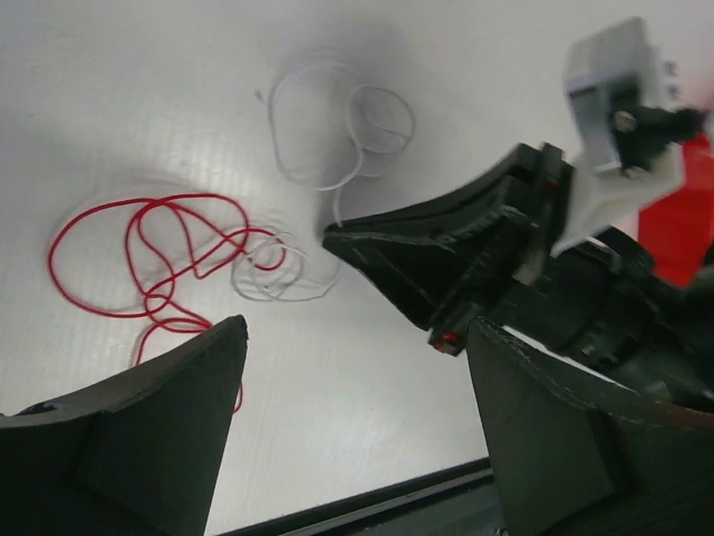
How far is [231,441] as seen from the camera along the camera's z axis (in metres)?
0.267

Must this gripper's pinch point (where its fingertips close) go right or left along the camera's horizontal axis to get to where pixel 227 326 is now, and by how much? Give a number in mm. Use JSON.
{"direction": "left", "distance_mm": 38}

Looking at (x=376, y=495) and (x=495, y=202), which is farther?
(x=376, y=495)

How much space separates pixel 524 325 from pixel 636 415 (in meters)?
0.142

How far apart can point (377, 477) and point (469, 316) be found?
22.5cm

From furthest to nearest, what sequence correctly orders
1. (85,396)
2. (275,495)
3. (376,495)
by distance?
(376,495) → (275,495) → (85,396)

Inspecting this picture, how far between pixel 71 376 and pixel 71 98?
0.401ft

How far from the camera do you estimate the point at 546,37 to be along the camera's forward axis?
331mm

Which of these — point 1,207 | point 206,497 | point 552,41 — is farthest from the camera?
point 552,41

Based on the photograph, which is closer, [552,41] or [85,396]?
[85,396]

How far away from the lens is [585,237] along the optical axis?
0.528 feet

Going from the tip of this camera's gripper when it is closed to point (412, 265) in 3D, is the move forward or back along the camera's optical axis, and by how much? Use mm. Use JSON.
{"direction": "forward", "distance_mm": 80}

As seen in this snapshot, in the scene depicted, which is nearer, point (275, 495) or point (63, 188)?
point (63, 188)

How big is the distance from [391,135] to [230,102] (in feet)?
0.336

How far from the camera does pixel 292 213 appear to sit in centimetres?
24.6

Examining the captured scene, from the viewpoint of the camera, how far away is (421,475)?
1.351 ft

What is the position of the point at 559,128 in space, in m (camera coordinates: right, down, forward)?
(0.173, -0.126, 0.377)

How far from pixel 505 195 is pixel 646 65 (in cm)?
6.2

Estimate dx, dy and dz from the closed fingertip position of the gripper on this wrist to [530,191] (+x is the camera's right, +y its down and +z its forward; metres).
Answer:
(0.071, -0.051, 0.028)

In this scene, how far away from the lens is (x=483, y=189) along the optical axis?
20.0cm

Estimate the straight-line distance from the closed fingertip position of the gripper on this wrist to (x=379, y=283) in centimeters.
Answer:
10.0

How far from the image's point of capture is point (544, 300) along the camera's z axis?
19.3cm

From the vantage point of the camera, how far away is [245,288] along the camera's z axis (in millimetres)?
242

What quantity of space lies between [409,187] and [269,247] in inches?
4.19

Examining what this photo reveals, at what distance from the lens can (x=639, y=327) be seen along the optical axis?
0.190 m

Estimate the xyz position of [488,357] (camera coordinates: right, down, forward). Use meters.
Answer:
(0.036, 0.024, 0.125)

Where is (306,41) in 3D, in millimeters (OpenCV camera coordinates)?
(-27, -118, 221)
